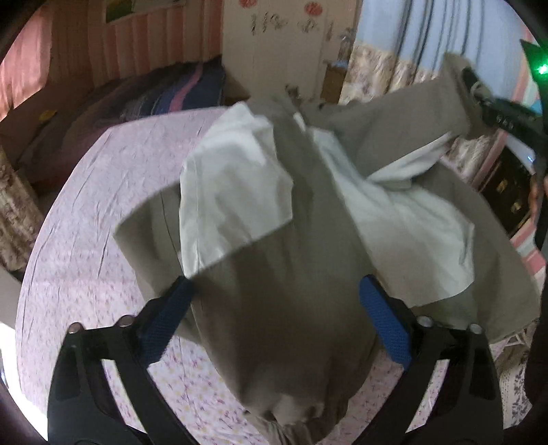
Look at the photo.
Prompt: Which lies at the greater depth: the spot at pixel <374, 87> or the spot at pixel <229, 48>?
Response: The spot at pixel <229, 48>

Prompt: Is the spot at pixel <361, 79> or is the spot at pixel <376, 368> the farther one from the camera?
Response: The spot at pixel <361, 79>

Prompt: distance camera the spot at pixel <213, 58>
Response: Approximately 2.251m

Prompt: How far away from the viewer does the spot at pixel <100, 180> sit?
Response: Approximately 0.295m

Prompt: How far does the camera sit from the spot at pixel <173, 147>?
Response: Approximately 0.370m

